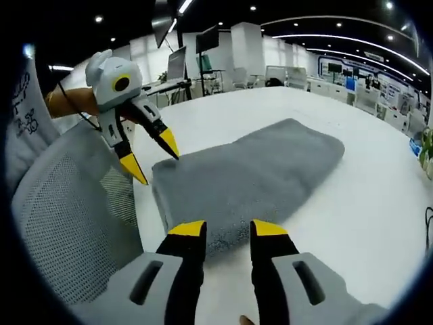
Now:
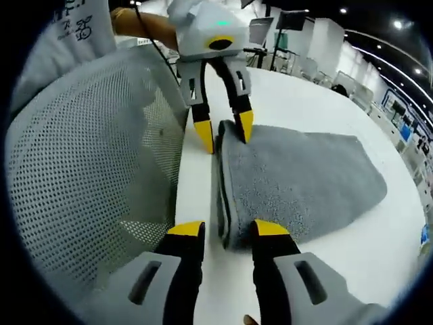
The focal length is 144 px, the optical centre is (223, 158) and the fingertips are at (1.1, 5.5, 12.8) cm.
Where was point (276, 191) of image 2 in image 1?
[212, 204]
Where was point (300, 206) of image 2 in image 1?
[239, 208]
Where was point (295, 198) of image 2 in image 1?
[232, 204]
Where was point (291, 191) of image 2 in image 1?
[227, 199]
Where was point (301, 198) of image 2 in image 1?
[238, 200]
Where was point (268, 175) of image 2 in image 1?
[201, 194]
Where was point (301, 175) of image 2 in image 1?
[234, 181]
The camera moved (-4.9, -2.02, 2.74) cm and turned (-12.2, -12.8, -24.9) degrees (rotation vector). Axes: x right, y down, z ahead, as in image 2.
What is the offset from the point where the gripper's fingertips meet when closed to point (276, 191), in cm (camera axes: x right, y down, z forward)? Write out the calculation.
Same point in image 1: (212, 204)
Lens distortion: too large to triangulate
Estimated depth ≈ 15.2 cm
Right of the camera ≈ 5.9 cm
Down from the camera ≈ 3.7 cm
From the fingertips = (right, down, depth) - fingertips = (5.9, 3.7, 15.2) - (1.1, 5.5, 12.8) = (4.8, -1.8, 2.4) cm
Is that point where the fingertips would close? no
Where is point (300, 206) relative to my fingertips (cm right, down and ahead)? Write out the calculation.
Same point in image 1: (239, 208)
Lens distortion: too large to triangulate
Estimated depth ≈ 14.0 cm
Right of the camera ≈ 8.6 cm
Down from the camera ≈ 5.4 cm
From the fingertips = (right, down, depth) - fingertips = (8.6, 5.4, 14.0) - (1.1, 5.5, 12.8) = (7.5, -0.1, 1.2) cm
Is that point where the fingertips would close? no
